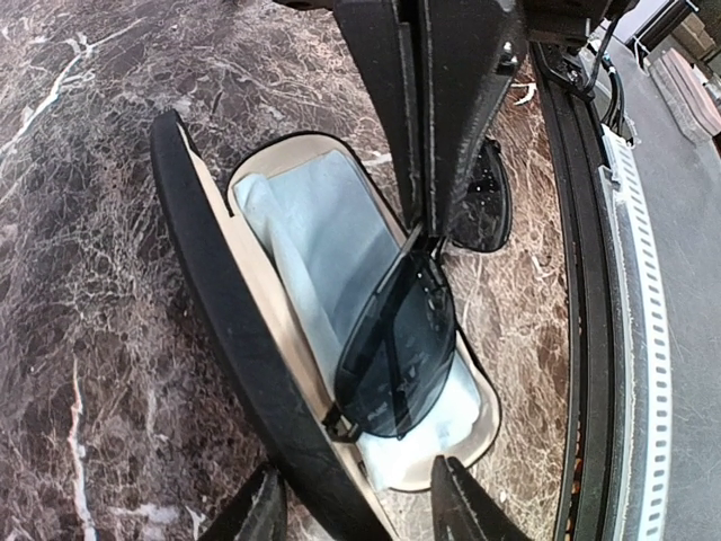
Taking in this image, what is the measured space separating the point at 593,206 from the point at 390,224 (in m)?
0.20

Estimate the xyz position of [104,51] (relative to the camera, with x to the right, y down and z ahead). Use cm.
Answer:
(-15.3, -13.7, 17.8)

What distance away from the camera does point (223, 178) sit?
0.17m

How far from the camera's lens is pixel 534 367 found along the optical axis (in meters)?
0.19

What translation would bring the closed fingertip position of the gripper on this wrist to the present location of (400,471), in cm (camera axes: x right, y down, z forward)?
(1.6, 2.0, 3.8)

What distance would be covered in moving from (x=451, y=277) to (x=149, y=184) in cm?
15.4

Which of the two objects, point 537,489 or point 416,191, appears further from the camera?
point 537,489

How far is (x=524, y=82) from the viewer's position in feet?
0.94

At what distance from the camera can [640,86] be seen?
0.41 meters

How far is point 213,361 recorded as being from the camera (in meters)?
0.14

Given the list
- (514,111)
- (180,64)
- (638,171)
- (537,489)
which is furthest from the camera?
(638,171)

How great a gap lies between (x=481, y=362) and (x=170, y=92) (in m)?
0.22

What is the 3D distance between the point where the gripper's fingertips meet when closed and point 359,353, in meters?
0.04

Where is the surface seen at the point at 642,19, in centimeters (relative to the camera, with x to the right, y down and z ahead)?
(50.1, -43.4, 43.1)

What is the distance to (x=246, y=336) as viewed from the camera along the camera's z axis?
82 mm

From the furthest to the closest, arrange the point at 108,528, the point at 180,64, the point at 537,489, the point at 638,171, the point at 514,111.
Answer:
1. the point at 638,171
2. the point at 514,111
3. the point at 180,64
4. the point at 537,489
5. the point at 108,528

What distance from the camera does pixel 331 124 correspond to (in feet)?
0.67

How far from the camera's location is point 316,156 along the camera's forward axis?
0.553ft

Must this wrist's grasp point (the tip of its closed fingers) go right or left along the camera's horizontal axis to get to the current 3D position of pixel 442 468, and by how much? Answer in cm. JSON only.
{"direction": "right", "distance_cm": 2.0}

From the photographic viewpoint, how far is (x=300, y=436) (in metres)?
0.08

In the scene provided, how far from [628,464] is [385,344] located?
20.2 cm

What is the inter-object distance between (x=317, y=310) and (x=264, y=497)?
0.08 m

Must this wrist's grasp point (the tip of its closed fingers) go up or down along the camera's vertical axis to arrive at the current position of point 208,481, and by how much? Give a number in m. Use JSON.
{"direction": "down", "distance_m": 0.026}

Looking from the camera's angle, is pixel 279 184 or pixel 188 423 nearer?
pixel 188 423

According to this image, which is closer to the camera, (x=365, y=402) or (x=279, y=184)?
(x=365, y=402)

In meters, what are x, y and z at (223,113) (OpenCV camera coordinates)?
(-0.068, -0.084, 0.186)

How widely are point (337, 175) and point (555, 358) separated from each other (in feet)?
0.51
